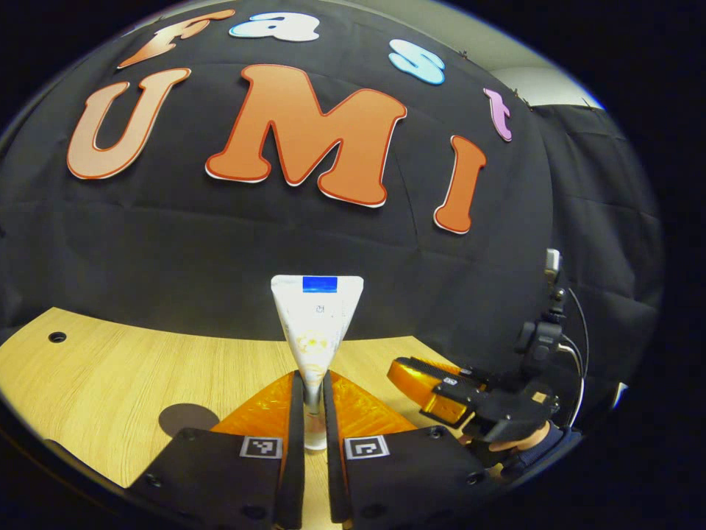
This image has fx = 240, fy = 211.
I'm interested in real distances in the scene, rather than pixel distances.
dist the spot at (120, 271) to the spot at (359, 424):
0.582 m.
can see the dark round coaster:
Yes.
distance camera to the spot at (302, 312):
0.126 m.
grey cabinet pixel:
Not found.
